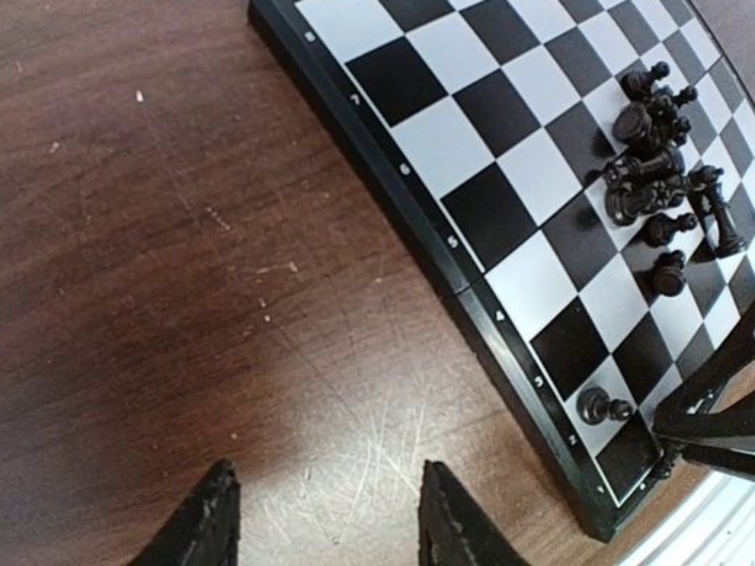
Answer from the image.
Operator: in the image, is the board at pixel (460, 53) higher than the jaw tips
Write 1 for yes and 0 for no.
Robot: 1
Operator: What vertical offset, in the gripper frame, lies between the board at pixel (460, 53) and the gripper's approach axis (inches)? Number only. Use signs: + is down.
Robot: -3.0
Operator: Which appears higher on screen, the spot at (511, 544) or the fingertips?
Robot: the fingertips
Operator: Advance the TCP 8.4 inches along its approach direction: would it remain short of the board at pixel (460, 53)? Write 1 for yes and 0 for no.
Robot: 0
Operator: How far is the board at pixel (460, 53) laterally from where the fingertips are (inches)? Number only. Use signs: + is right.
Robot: +2.1
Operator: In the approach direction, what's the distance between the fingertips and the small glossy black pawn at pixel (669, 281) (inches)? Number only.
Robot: 3.7
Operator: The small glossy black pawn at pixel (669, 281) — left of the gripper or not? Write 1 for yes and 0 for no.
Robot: 0
